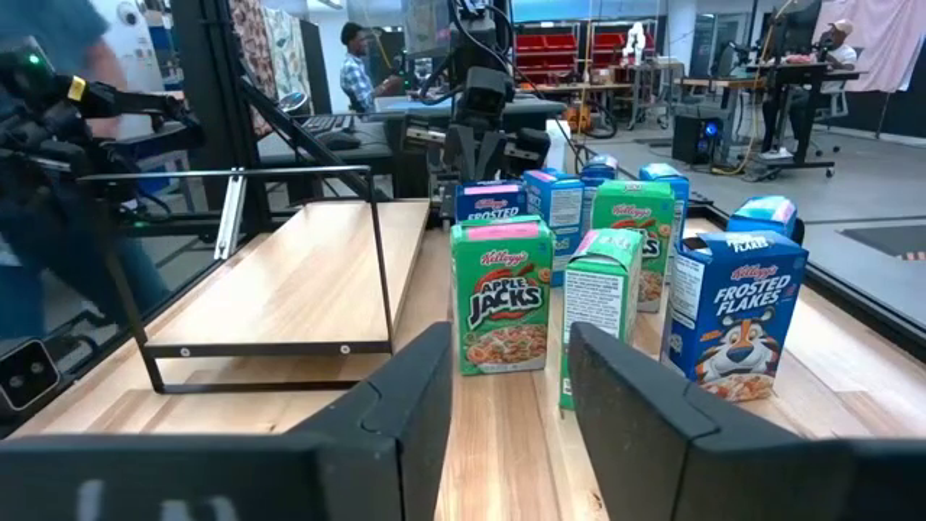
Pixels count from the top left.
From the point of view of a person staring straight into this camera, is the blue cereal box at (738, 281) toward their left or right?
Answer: Left.
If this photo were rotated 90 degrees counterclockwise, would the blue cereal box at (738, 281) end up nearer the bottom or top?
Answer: Top.
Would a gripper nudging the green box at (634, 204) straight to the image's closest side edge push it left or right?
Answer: Right.
